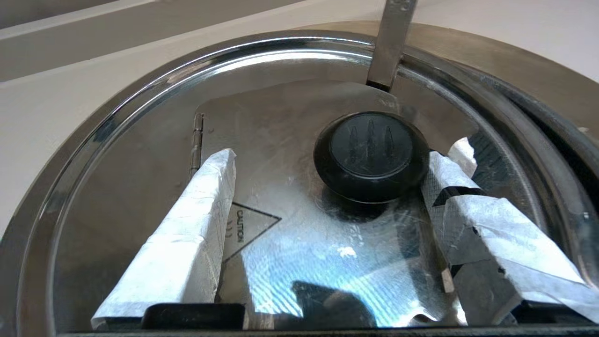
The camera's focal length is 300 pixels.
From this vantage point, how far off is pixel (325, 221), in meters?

0.118 m.

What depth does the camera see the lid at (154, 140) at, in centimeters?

13.9 cm.

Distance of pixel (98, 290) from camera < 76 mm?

Nope.

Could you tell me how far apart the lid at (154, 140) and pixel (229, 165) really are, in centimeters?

5.3 cm.

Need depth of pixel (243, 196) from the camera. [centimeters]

12.8 cm.

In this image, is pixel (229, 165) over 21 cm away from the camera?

Nope.

